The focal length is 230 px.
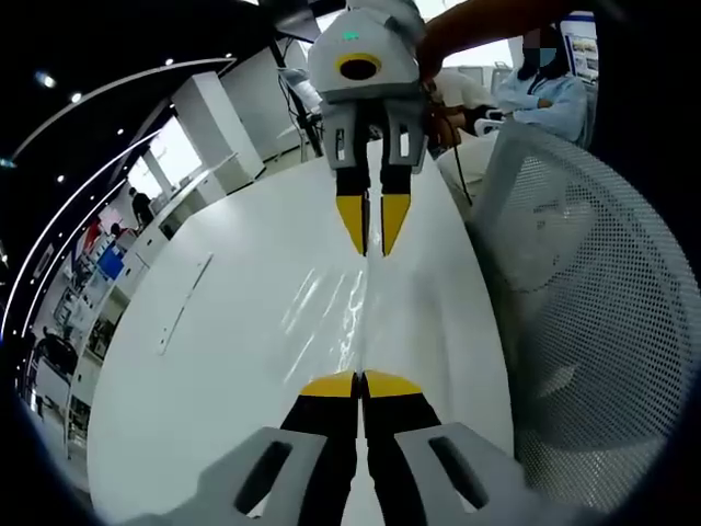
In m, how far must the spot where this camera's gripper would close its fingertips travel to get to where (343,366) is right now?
0.123

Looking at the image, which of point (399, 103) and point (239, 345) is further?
point (239, 345)

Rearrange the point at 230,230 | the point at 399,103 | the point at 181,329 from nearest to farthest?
the point at 399,103
the point at 181,329
the point at 230,230

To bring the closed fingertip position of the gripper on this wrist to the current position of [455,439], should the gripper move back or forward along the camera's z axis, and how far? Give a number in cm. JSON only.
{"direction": "back", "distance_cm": 7.5}

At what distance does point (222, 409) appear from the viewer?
227 millimetres

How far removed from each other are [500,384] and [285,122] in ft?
15.324

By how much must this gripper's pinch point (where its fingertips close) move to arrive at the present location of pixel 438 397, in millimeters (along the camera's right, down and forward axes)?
(77, 70, 54)

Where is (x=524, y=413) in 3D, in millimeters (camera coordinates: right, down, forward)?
(153, 136, 138)

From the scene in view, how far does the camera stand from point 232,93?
308.6 cm

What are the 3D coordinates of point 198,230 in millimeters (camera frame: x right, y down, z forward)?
(-644, -141, 780)

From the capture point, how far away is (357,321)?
10.52 inches

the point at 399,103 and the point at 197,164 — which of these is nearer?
the point at 399,103

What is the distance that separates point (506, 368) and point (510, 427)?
2.35 inches

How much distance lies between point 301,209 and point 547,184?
0.483 m

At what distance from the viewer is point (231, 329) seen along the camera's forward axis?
32.6 cm

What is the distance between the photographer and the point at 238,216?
2.215ft

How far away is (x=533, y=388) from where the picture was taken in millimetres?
144

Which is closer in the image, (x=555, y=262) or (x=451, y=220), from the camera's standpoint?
(x=555, y=262)

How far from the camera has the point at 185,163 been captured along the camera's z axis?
11.664ft

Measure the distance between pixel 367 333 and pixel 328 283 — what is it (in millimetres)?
105

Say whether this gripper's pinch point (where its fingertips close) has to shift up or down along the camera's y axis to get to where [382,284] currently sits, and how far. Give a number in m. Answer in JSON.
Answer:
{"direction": "up", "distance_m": 0.026}

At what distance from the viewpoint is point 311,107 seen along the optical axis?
77.4 centimetres

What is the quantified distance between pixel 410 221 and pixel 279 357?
0.276 metres

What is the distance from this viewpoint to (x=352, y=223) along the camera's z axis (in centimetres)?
18.7

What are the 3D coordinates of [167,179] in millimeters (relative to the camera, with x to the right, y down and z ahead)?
(-4167, -1885, 3549)

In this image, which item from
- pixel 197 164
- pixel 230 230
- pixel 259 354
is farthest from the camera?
pixel 197 164

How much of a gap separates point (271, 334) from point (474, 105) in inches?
70.50
